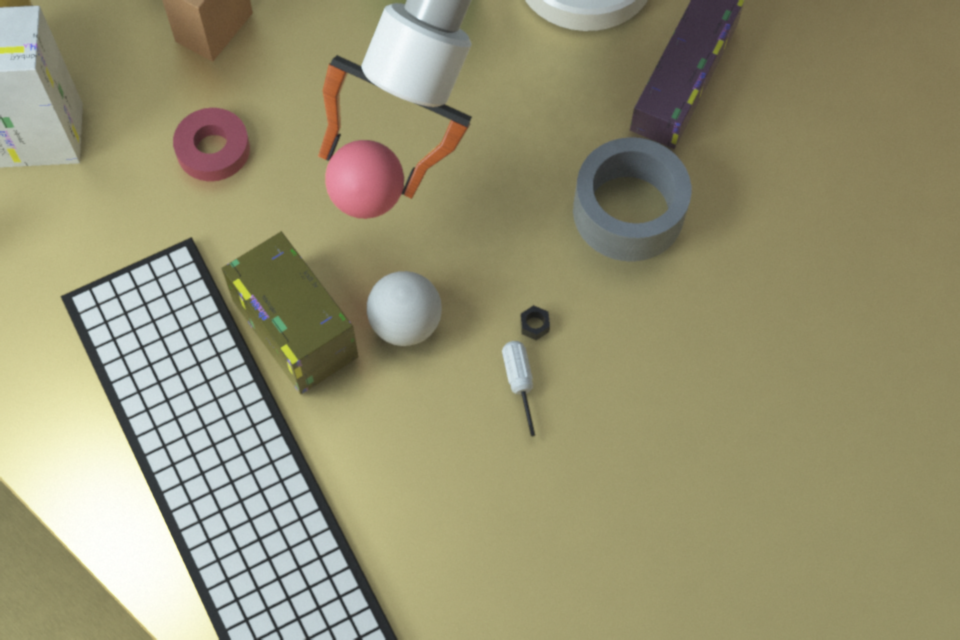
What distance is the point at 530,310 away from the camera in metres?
1.312

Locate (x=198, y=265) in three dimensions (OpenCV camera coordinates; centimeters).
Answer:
(-25.8, -5.0, 132.7)

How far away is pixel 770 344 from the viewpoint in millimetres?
1316

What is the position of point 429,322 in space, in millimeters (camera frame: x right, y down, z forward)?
(-44, 2, 1270)

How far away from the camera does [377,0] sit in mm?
1467

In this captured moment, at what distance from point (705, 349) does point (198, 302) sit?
1.514 ft

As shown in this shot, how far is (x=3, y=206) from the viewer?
1.365 m

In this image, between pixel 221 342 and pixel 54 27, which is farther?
pixel 54 27

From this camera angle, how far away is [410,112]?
141.3cm

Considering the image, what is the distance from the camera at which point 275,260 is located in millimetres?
1267

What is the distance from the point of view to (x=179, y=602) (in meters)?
1.213

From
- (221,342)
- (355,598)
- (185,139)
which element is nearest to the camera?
(355,598)

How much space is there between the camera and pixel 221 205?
4.489 ft

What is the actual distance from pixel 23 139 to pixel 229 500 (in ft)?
1.305

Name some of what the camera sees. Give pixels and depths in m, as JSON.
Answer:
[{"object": "box", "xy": [685, 70], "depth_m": 1.387}, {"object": "nut", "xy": [534, 314], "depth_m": 1.318}]

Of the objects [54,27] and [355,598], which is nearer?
[355,598]

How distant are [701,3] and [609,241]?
0.276 metres

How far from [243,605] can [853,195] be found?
0.682m
